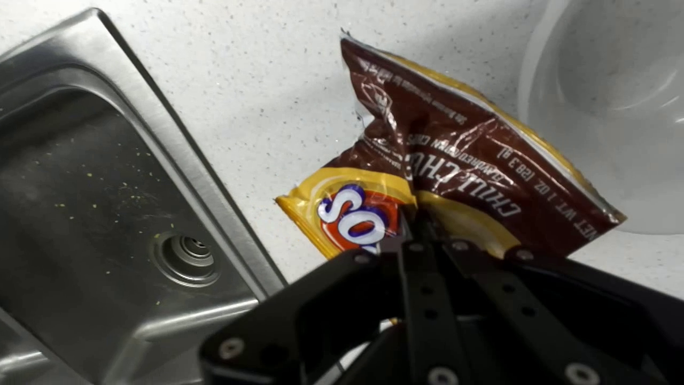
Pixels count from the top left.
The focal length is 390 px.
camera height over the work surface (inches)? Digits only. 12.3
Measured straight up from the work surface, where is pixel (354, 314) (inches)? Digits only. 9.2
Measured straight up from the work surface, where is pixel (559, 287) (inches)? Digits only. 9.0
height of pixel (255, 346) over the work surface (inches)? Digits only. 10.2
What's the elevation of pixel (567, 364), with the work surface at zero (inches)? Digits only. 10.4
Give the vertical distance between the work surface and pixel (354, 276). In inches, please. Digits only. 9.1
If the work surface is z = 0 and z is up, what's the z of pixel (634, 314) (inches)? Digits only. 9.4
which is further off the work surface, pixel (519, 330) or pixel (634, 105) pixel (519, 330)
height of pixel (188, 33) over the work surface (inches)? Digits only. 0.0
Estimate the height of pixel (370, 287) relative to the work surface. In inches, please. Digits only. 9.0
